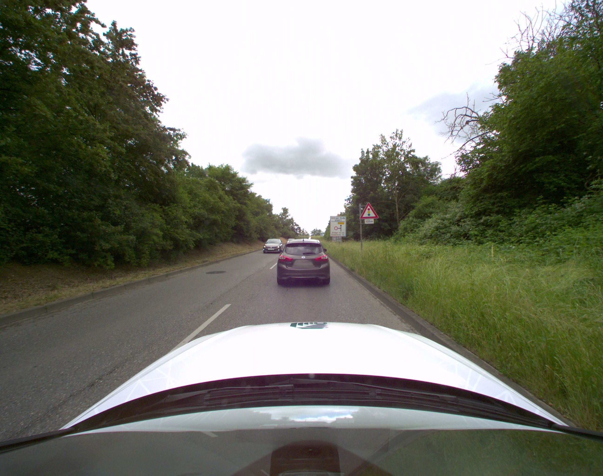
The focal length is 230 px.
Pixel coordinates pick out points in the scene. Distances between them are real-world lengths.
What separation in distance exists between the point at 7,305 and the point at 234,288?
15.0 feet

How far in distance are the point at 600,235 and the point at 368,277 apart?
6.21m

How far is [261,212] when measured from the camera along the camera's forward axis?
124 ft

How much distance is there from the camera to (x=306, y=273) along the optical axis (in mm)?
6953

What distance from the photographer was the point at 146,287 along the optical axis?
282 inches

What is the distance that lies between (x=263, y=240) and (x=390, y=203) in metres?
23.4

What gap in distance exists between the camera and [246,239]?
108ft

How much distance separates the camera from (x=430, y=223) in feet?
53.6

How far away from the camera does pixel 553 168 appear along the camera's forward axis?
33.5 feet

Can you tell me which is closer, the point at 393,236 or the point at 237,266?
the point at 237,266

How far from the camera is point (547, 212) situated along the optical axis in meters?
10.6

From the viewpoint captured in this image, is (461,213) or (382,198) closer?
(461,213)

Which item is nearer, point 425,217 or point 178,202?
point 178,202

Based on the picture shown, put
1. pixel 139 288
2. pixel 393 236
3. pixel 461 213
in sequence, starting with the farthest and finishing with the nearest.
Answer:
pixel 393 236, pixel 461 213, pixel 139 288

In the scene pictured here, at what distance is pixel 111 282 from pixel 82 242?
254 cm

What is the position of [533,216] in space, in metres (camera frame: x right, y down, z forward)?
(9.62, -0.85, 9.52)

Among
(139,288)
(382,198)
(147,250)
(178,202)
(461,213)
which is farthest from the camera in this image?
(382,198)

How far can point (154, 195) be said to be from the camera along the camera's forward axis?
12.0 metres

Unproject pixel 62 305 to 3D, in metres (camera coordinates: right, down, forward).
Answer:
(-5.45, 1.52, 5.06)

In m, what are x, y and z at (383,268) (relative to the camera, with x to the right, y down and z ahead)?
(2.22, 0.91, 6.48)

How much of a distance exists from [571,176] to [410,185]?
2217 centimetres

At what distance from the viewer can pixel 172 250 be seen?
12099 mm

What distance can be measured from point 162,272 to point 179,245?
3.34m
